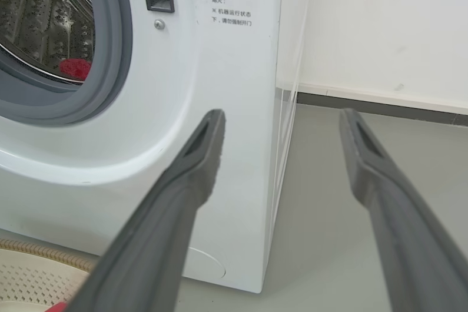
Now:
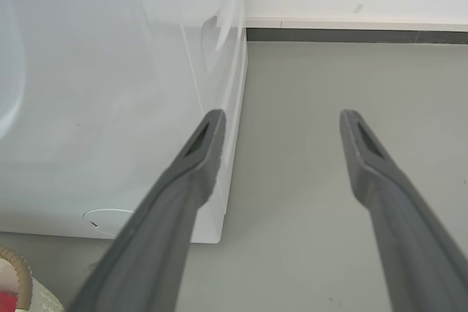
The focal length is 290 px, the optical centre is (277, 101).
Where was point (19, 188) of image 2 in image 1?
[116, 215]
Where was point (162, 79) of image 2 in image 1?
[269, 156]
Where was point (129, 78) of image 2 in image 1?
[247, 152]
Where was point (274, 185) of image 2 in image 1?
[312, 244]
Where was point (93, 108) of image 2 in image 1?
hidden
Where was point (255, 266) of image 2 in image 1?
out of view
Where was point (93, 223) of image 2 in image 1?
hidden
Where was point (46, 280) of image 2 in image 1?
hidden
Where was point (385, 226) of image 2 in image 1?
on the gripper
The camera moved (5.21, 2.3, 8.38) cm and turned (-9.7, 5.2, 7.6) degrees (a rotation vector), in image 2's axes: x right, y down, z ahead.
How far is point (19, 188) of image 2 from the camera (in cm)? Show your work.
Same point in image 1: (116, 215)
Lens distortion: too large to triangulate
Depth: about 32.2 cm
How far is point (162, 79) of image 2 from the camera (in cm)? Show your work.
Same point in image 1: (269, 156)
Lens distortion: small
Corrected for the turn = (269, 156) rotated by (9.7, -5.2, -7.6) degrees = (247, 109)
Parallax in x = 247 - 162 = 85 px
Pixels from centre = 247 - 277 = -30 px
Depth = (focal length * move right - pixels from centre * move ahead) / parallax = (290 * 5.21 - (-30) * 8.38) / 85 = (1510.9 - (-251.4)) / 85 = 1762.3 / 85 = 20.7 cm
